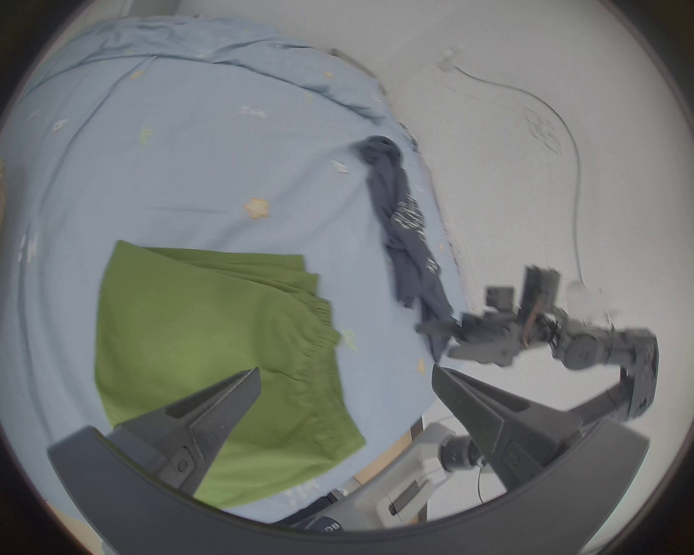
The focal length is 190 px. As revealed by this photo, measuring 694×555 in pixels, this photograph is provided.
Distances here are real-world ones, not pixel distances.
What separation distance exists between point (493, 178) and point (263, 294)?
0.856 meters

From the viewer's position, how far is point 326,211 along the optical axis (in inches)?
12.58

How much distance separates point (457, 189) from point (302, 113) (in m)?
0.664

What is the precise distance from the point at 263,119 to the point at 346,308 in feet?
1.290

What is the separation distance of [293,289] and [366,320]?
14.3 cm

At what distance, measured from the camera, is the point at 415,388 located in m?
0.352

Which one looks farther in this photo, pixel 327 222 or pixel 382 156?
pixel 382 156

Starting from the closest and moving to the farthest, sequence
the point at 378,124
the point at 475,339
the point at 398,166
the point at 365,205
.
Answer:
the point at 475,339, the point at 365,205, the point at 398,166, the point at 378,124

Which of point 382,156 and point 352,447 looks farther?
point 382,156

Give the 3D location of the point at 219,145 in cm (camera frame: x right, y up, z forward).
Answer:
(-19.5, 20.4, 21.6)

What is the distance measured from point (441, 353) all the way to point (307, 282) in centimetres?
39.9

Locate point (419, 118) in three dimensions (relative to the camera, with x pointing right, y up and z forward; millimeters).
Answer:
(379, 833, 754)

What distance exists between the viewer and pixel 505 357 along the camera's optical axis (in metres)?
0.147

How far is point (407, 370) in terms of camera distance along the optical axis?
34.8 centimetres

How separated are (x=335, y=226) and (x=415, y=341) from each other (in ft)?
0.974

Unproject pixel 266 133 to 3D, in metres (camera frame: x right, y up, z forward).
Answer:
(-0.148, 0.268, 0.276)

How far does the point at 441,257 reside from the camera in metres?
0.602

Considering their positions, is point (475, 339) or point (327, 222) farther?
point (327, 222)

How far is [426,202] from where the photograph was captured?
65.2 cm

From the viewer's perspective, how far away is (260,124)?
0.895 feet

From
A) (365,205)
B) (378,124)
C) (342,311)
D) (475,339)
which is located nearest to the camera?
(475,339)

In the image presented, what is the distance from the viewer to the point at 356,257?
0.338 m

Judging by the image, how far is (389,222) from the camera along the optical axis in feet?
1.322
